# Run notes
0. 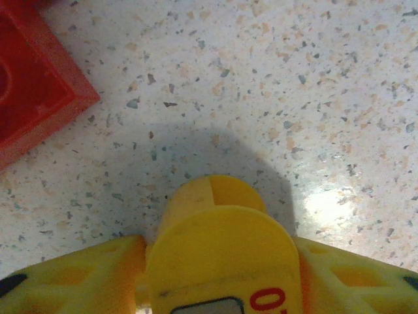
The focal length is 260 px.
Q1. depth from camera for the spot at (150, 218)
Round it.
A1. 4 inches.

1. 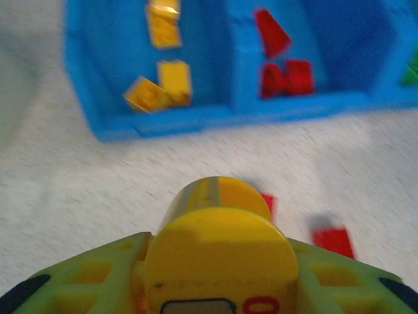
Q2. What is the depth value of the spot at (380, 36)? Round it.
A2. 10 inches.

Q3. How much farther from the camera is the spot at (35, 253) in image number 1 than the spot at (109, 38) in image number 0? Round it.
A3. 7 inches.

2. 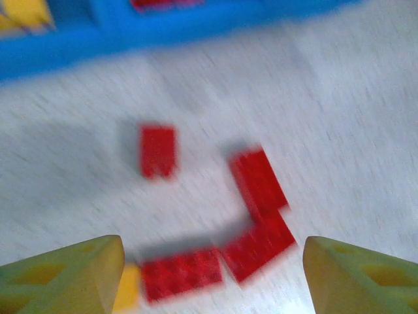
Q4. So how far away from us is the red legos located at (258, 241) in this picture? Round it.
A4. 9 inches.

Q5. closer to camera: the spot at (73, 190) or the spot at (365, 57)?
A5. The spot at (73, 190).

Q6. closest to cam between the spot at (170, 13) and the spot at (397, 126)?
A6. The spot at (170, 13).

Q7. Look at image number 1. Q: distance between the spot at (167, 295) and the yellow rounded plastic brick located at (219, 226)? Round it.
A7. 1 inch.

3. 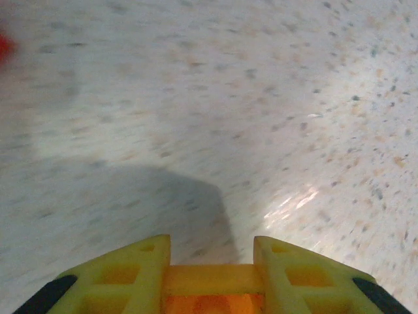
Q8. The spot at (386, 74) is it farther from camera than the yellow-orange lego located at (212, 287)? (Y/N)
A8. Y.

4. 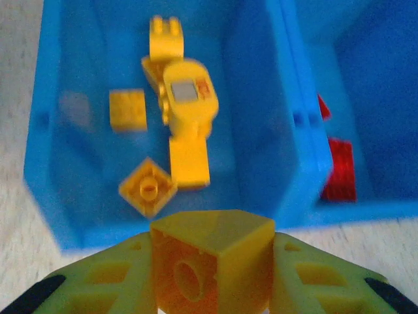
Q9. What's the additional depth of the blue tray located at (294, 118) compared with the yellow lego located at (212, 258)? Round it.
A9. 3 inches.

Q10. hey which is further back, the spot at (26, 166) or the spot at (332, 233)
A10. The spot at (332, 233).

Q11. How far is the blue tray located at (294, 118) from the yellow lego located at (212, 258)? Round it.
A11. 4 inches.

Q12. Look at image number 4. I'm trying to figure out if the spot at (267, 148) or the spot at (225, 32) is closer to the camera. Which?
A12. The spot at (267, 148).

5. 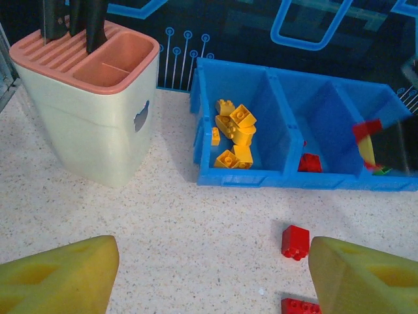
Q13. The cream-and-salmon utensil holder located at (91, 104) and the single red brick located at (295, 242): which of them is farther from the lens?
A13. The single red brick.

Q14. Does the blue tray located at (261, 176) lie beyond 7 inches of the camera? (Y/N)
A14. Y.

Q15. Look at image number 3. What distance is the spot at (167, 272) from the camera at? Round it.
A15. 3 inches.

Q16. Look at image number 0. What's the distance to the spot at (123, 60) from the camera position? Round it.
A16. 3 inches.

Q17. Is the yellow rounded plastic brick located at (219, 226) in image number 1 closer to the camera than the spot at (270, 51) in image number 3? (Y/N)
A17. Y.

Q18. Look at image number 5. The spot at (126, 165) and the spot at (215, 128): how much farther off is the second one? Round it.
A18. 5 inches.

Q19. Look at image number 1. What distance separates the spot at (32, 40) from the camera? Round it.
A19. 13 inches.

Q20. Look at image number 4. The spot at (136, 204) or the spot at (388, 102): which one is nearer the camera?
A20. The spot at (136, 204).

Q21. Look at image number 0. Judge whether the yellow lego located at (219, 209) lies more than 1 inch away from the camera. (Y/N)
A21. Y.

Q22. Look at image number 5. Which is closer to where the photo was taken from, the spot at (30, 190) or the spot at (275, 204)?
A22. The spot at (30, 190).

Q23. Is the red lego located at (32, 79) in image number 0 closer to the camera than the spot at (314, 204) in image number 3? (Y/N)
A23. Y.

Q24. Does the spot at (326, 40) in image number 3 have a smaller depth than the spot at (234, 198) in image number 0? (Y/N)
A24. N.

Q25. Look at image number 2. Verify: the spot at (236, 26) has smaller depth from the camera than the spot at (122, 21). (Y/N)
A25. N.

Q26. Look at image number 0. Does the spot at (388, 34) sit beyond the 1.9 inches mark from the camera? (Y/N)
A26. Y.

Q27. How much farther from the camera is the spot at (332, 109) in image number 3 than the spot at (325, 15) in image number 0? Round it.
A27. 1 inch.

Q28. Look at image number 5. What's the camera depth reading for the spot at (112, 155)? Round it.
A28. 13 inches.

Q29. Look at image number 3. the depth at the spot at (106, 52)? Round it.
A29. 4 inches.

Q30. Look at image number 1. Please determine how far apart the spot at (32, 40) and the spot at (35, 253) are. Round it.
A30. 11 inches.

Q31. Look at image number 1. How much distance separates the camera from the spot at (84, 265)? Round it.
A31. 3 inches.

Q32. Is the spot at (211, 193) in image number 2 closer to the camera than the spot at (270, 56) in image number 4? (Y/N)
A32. N.

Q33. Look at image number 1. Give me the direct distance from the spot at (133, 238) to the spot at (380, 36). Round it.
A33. 12 inches.

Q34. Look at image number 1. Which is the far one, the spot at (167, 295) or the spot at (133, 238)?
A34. The spot at (133, 238).

